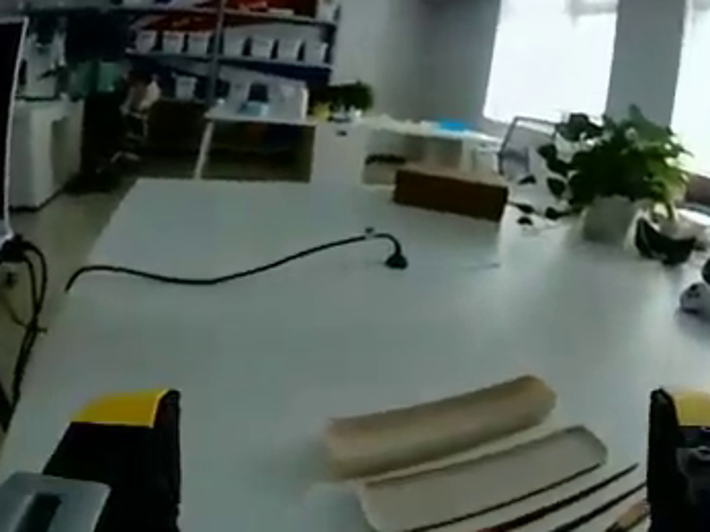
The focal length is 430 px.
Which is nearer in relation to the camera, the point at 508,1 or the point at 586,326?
the point at 586,326

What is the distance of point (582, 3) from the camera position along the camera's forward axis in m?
3.150

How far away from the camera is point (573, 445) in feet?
1.193

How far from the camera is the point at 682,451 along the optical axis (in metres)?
0.065

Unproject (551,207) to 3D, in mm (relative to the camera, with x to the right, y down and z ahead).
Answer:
(528, -150, 1079)

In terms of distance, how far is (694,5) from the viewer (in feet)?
6.546

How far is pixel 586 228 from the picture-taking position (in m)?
1.046

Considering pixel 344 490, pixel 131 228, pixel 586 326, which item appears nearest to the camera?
pixel 344 490

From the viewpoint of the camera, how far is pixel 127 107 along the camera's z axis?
4.629 m

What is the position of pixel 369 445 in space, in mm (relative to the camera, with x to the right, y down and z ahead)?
(7, 161, 367)

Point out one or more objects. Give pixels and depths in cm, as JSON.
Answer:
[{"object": "shallow beige cutlery case", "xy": [481, 479], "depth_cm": 33.4}]

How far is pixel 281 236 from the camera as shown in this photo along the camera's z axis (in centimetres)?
85.0

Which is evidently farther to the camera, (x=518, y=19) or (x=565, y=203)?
(x=518, y=19)

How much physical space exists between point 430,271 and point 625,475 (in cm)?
49.4

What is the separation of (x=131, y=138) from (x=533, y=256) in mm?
5201

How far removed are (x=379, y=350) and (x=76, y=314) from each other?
16.15 inches

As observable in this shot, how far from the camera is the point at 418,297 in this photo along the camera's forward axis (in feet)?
2.157

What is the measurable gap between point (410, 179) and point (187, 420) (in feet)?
2.975
